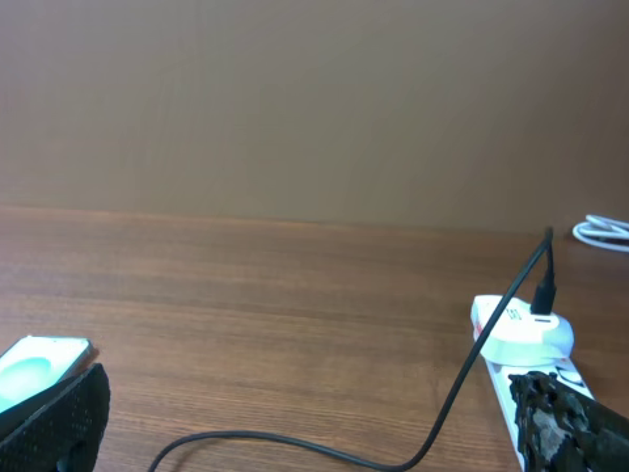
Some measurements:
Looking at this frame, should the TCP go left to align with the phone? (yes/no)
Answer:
Yes.
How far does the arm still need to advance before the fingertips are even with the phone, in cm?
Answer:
20.5 cm.
